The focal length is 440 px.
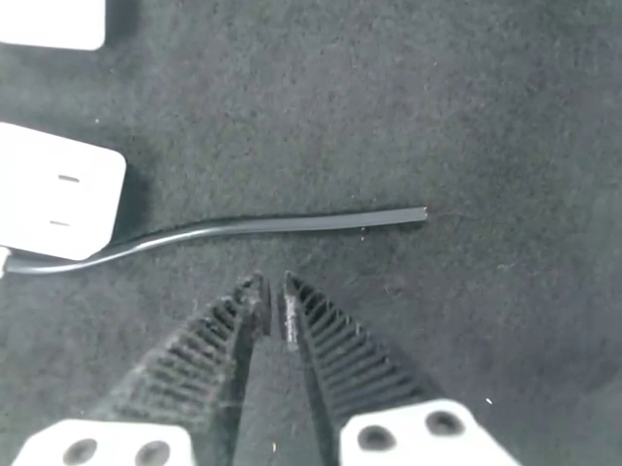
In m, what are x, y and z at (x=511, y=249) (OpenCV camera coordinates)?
(0.070, 0.008, 0.151)

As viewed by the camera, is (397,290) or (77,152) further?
(397,290)

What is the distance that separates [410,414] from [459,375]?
0.09 metres

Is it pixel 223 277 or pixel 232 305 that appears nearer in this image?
pixel 232 305

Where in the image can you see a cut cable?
[293,226]

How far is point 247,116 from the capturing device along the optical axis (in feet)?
0.44

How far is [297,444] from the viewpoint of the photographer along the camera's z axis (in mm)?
149

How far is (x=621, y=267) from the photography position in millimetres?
158

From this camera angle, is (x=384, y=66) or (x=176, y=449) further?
(x=384, y=66)

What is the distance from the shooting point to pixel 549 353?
0.16 m

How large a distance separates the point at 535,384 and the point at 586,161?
3.16 inches

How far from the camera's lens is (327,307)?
11.1cm

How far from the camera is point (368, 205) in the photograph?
0.14 metres

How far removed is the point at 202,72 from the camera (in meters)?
0.13

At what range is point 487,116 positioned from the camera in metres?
0.14

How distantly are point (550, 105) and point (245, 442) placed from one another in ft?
0.49

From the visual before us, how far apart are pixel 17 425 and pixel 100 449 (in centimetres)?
9.0

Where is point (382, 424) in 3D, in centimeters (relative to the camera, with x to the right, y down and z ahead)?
(1.3, 3.4, 7.6)
